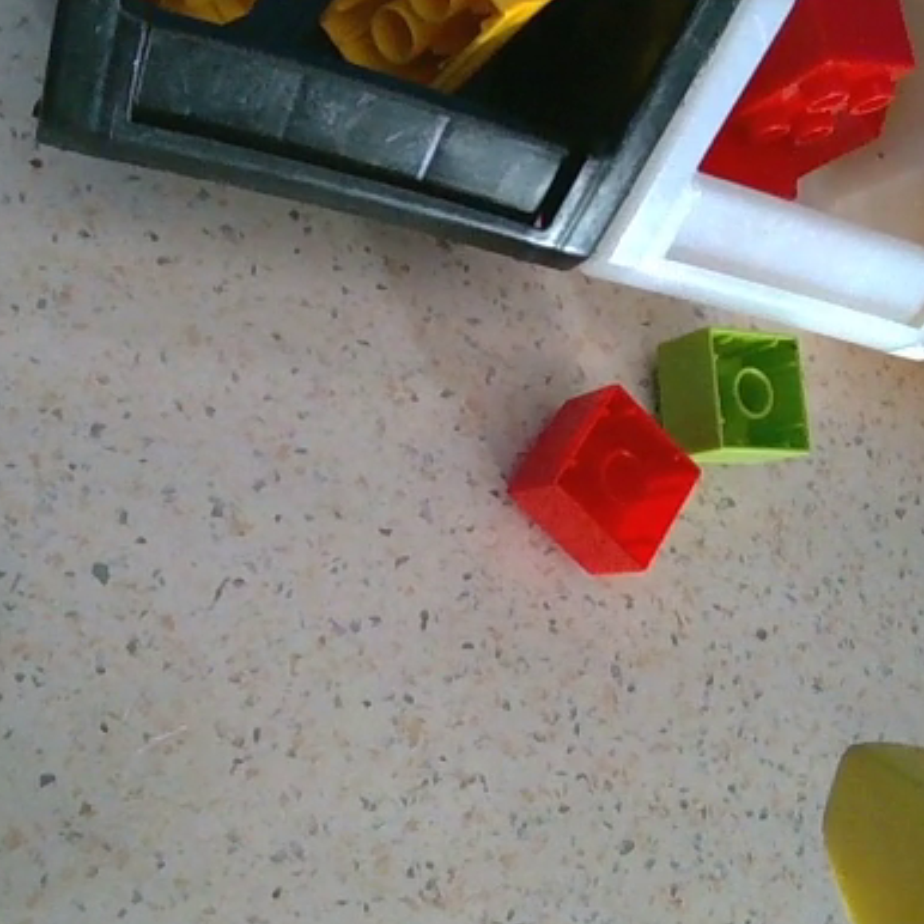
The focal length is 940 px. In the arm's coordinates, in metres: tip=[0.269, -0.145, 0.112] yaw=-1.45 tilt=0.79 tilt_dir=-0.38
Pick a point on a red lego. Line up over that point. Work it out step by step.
Red lego: at (609, 477)
Going straight down, the gripper lands at: (138, 714)
Offset right in the picture ≈ 0.100 m
Offset up in the picture ≈ 0.050 m
Picture right, in the arm's axes = (cos(yaw), sin(yaw)) = (cos(-1.45), sin(-1.45)) = (0.121, -0.993)
Picture up, in the arm's axes = (-sin(yaw), cos(yaw)) = (0.993, 0.121)
Move = offset right × picture right + offset up × picture up = 0.100 × (0.121, -0.993) + 0.050 × (0.993, 0.121) = (0.062, -0.093) m
Goal = tip + move = (0.269, -0.145) + (0.062, -0.093) = (0.331, -0.238) m
Length of the move = √(0.062² + (-0.093)²) = 0.112 m
Lined up to begin with (within 0.02 m)? 0.112 ≥ 0.02, so no
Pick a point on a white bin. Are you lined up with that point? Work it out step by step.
White bin: at (781, 257)
Going straight down, the gripper lands at: (138, 714)
Offset right in the picture ≈ 0.141 m
Offset up in the picture ≈ 0.105 m
Picture right, in the arm's axes = (cos(yaw), sin(yaw)) = (cos(-1.45), sin(-1.45)) = (0.121, -0.993)
Picture up, in the arm's axes = (-sin(yaw), cos(yaw)) = (0.993, 0.121)
Move = offset right × picture right + offset up × picture up = 0.141 × (0.121, -0.993) + 0.105 × (0.993, 0.121) = (0.121, -0.127) m
Goal = tip + move = (0.269, -0.145) + (0.121, -0.127) = (0.390, -0.272) m
Length of the move = √(0.121² + (-0.127)²) = 0.175 m
Lined up (within 0.02 m)? 0.175 ≥ 0.02, so no
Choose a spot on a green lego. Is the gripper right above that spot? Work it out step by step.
Green lego: at (736, 393)
Going straight down, the gripper lands at: (138, 714)
Offset right in the picture ≈ 0.141 m
Offset up in the picture ≈ 0.075 m
Picture right, in the arm's axes = (cos(yaw), sin(yaw)) = (cos(-1.45), sin(-1.45)) = (0.121, -0.993)
Picture up, in the arm's axes = (-sin(yaw), cos(yaw)) = (0.993, 0.121)
Move = offset right × picture right + offset up × picture up = 0.141 × (0.121, -0.993) + 0.075 × (0.993, 0.121) = (0.092, -0.131) m
Goal = tip + move = (0.269, -0.145) + (0.092, -0.131) = (0.361, -0.276) m
Length of the move = √(0.092² + (-0.131)²) = 0.160 m
Lined up (within 0.02 m)? 0.160 ≥ 0.02, so no
